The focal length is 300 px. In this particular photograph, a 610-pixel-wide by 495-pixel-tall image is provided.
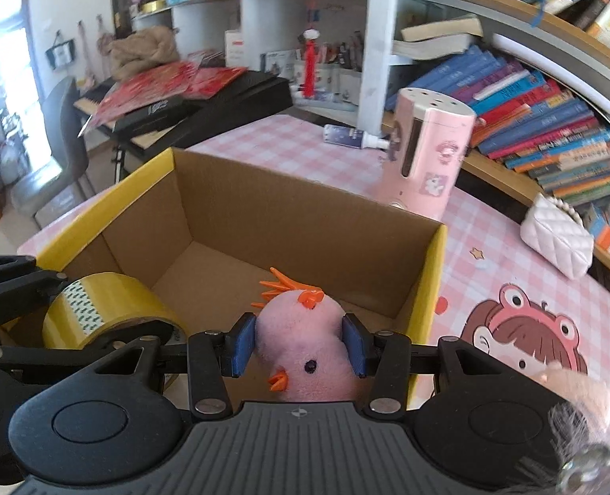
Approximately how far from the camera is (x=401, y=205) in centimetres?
30.3

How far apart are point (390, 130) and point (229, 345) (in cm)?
49.5

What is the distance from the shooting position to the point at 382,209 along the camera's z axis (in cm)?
18.8

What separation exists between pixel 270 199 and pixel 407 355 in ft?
0.563

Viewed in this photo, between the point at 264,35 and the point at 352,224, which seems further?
the point at 264,35

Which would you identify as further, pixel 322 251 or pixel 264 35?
pixel 264 35

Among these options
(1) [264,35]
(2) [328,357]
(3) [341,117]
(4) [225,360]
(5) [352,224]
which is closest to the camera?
(4) [225,360]

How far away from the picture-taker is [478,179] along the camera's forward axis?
42.2cm

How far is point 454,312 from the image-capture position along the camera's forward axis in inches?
10.47

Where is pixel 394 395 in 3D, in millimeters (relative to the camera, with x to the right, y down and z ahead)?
(21, 34, 60)

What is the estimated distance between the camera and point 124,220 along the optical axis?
211mm

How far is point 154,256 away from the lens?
26.2 centimetres

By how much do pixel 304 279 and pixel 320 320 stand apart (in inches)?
5.63

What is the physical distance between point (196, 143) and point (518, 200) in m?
0.565

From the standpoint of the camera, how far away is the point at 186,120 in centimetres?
50.6

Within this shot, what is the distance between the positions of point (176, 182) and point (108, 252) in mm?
94

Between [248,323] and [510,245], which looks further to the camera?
[510,245]

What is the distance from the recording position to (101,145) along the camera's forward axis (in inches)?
77.27

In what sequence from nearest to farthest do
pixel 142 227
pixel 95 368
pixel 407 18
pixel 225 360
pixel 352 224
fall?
pixel 95 368 → pixel 225 360 → pixel 352 224 → pixel 142 227 → pixel 407 18

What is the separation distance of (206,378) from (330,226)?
0.538ft

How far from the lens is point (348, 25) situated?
634 millimetres

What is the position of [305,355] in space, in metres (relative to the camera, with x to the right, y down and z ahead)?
(0.000, 0.045, 0.118)

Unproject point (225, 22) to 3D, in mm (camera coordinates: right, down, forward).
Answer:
(-298, -860, 863)
